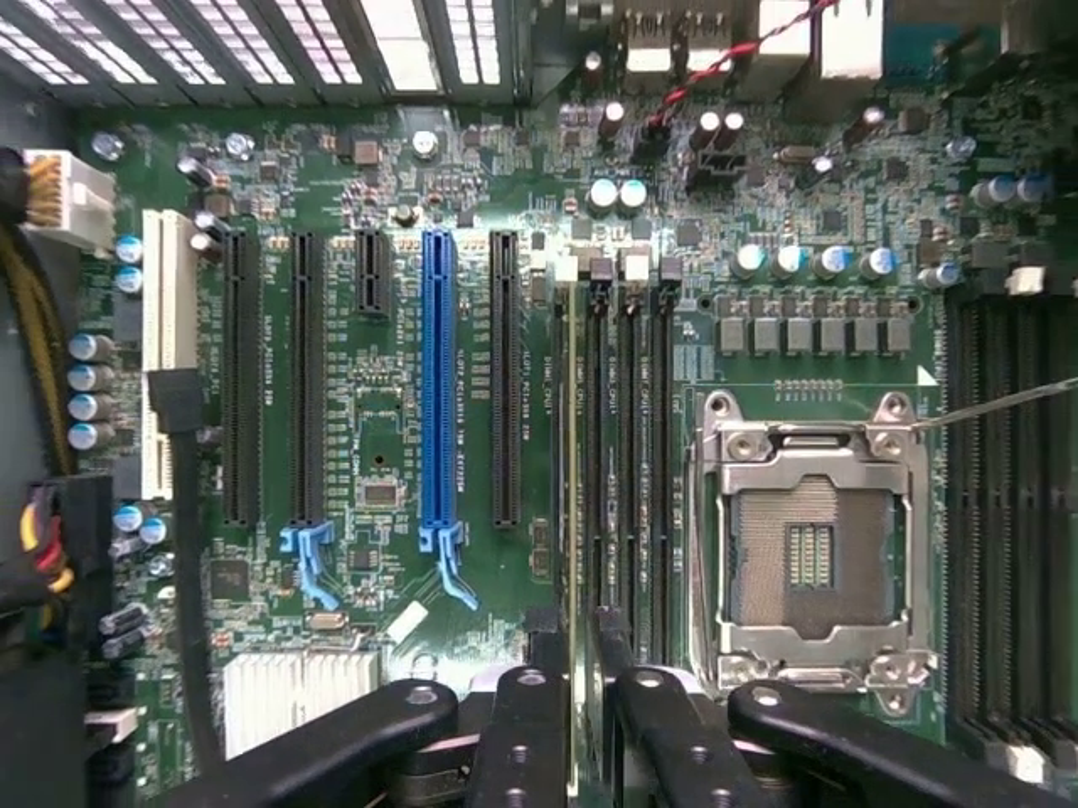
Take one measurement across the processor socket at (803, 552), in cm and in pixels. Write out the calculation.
Physical size ≈ 7.7 cm
Endpoints: (688, 552), (928, 552)
Size in pixels = 928 - 688 = 240 px
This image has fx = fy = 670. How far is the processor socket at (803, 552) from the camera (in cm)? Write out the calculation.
Depth = focal length · physical size / size in pixels = 670 · 7.7 / 240 = 21.5 cm
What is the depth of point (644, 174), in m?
0.211
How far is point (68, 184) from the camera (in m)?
0.186
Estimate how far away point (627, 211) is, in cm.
20.8
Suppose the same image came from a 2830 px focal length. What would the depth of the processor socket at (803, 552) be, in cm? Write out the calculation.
Depth = focal length · physical size / size in pixels = 2830 · 7.7 / 240 = 90.8 cm
